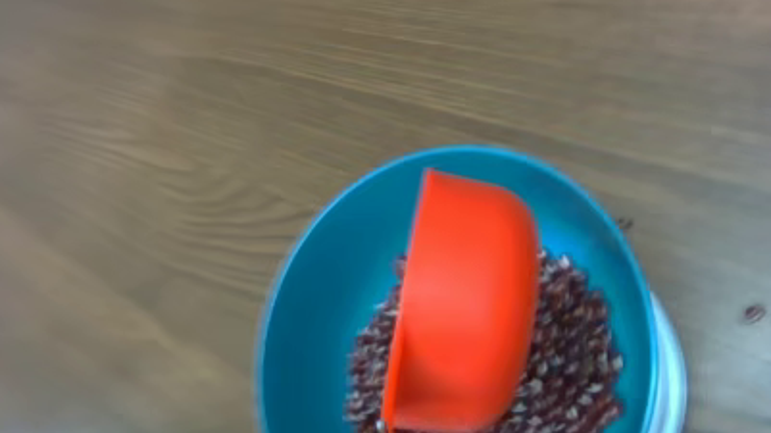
How long is the orange scoop at (466, 316) physically? Measure in cm.
=> 5.6
Which sits closer to the camera, the orange scoop at (466, 316) or the blue bowl at (337, 278), in this frame?
=> orange scoop
The orange scoop at (466, 316) and the blue bowl at (337, 278): distance? Measure in cm.
=> 17.7
